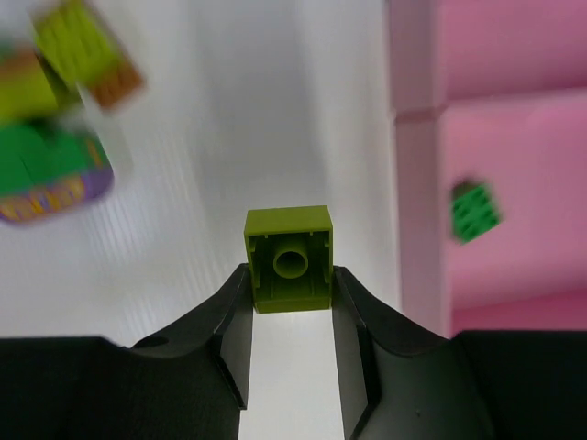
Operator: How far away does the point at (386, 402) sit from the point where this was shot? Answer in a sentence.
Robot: The picture puts the point at (386, 402) at a depth of 6.4 centimeters.
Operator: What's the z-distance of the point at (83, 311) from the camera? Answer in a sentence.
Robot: The z-distance from the camera to the point at (83, 311) is 25.2 centimeters.
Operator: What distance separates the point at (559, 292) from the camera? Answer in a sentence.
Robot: The distance from the camera to the point at (559, 292) comes out to 27.8 centimeters.
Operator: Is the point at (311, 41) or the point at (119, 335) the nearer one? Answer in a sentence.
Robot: Of the point at (311, 41) and the point at (119, 335), the one in front from the camera's view is the point at (311, 41).
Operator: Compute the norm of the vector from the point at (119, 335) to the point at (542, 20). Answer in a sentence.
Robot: Between the point at (119, 335) and the point at (542, 20), the distance is 35.7 centimeters.
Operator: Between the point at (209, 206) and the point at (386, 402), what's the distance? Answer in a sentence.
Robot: distance from the point at (209, 206) to the point at (386, 402) is roughly 19.9 centimeters
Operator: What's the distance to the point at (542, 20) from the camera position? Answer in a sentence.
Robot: The estimated depth of the point at (542, 20) from the camera is 23.0 centimeters.
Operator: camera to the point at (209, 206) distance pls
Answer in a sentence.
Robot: In this image, the depth of the point at (209, 206) is roughly 24.2 centimeters.
